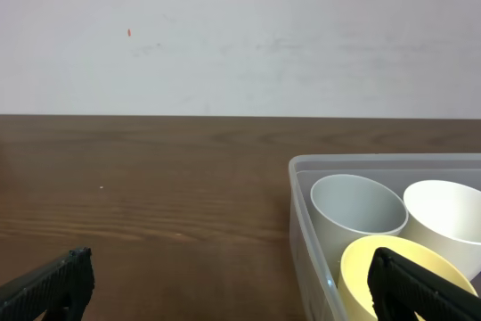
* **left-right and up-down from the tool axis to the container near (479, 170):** 252 mm right, 62 mm down
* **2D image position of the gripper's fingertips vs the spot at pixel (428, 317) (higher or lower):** higher
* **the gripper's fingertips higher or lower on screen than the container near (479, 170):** lower
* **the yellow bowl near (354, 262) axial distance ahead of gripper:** 79 mm
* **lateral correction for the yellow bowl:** right
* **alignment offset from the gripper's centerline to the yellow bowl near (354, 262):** 90 mm right, 80 mm down
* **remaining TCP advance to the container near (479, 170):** 182 mm
